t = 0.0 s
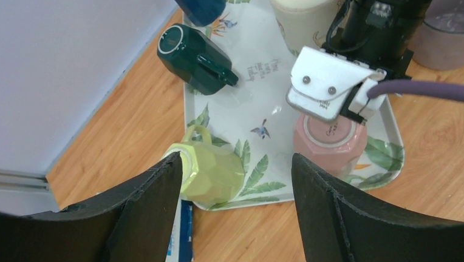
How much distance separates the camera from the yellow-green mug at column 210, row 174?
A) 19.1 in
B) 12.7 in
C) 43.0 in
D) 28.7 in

B) 12.7 in

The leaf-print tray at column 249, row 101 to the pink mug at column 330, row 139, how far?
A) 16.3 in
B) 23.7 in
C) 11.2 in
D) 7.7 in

D) 7.7 in

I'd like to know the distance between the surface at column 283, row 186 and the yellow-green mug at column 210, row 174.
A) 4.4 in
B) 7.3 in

A) 4.4 in

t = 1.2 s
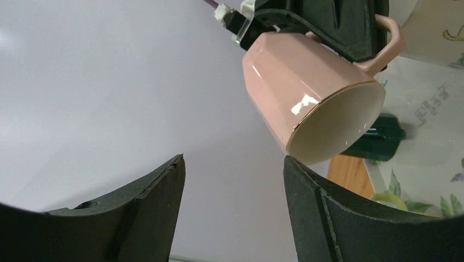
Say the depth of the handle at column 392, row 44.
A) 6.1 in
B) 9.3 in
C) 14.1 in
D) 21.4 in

A) 6.1 in

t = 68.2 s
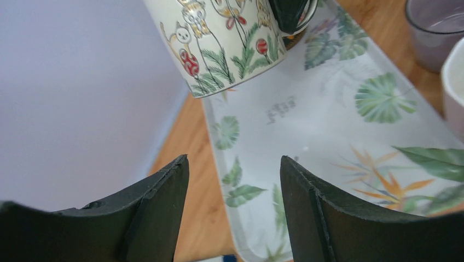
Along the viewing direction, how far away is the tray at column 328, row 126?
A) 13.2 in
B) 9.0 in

A) 13.2 in

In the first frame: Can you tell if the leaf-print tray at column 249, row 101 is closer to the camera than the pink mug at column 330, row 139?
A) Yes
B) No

B) No

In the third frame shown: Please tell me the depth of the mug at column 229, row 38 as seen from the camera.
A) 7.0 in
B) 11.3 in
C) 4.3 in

A) 7.0 in

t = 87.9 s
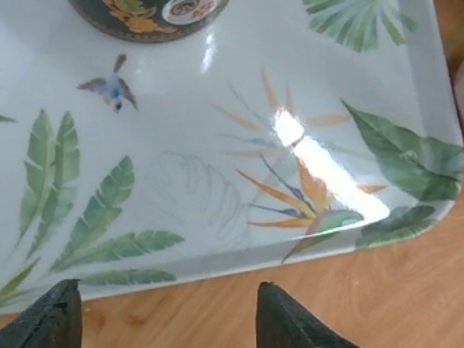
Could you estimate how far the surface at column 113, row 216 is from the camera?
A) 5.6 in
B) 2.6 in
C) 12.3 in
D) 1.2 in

C) 12.3 in

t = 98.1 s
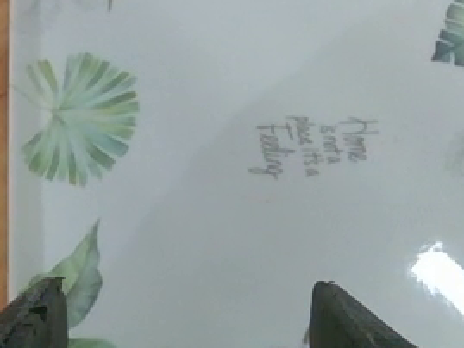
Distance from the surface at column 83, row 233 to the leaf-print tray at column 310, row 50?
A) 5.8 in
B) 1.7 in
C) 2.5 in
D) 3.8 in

A) 5.8 in

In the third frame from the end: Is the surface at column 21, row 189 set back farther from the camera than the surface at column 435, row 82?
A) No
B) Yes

B) Yes

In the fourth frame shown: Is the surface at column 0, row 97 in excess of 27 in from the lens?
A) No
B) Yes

A) No

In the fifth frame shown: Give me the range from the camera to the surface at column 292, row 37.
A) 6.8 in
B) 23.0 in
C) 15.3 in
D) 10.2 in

C) 15.3 in

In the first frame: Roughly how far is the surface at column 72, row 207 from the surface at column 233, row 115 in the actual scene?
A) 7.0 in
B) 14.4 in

B) 14.4 in

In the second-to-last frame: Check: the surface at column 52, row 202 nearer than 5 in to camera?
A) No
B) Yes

A) No

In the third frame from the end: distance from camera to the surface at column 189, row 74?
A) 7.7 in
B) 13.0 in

A) 7.7 in

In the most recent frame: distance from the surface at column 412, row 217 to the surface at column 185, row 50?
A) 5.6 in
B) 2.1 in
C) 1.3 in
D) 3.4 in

A) 5.6 in

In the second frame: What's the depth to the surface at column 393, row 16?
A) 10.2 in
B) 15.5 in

A) 10.2 in

